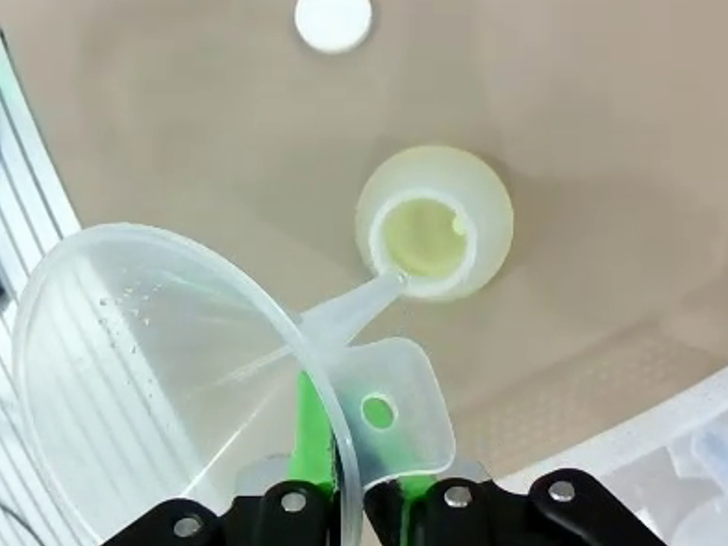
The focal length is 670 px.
1. Need the camera-distance difference: the surface at (414,326) minus the funnel located at (169,371). (Unit: m)
About 0.302 metres
2. distance from the flask located at (436,223) to the funnel located at (169,371) (m)?
About 0.314 metres
3. So how far away from us is the surface at (706,347) in this picture (m)?
About 0.439 metres
4. How far away from the viewer does the flask located at (436,223) sit (m)?
About 0.456 metres
